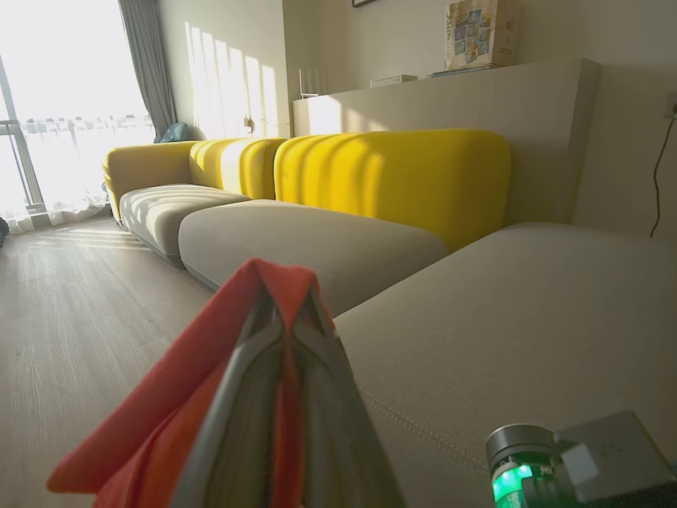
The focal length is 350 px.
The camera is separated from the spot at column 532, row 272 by 0.86m.
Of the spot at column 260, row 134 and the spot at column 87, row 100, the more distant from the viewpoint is the spot at column 87, row 100.
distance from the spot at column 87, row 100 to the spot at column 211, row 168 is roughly 1.78m
